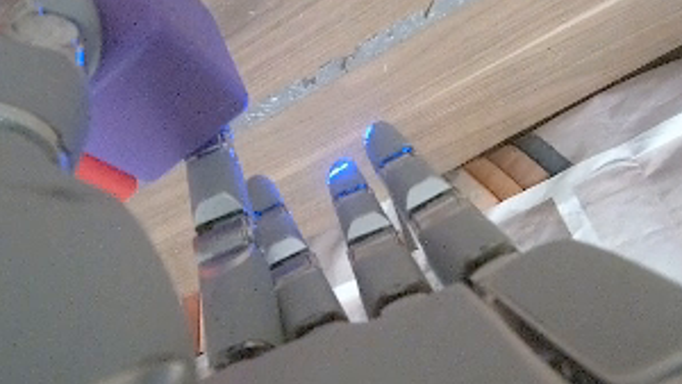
- Which object lies further away from the lens, the spot at (223, 253) or the spot at (569, 39)?
- the spot at (569, 39)
- how far away is the spot at (146, 219) from the camera in this shot
- 41.3cm
- i need the depth for the spot at (487, 157)
- 53.5cm
- Which of the spot at (678, 144) and the spot at (85, 39) is at the greater distance from the camera?
- the spot at (678, 144)
- Distance of the spot at (539, 10) from the lens?
- 35.4cm
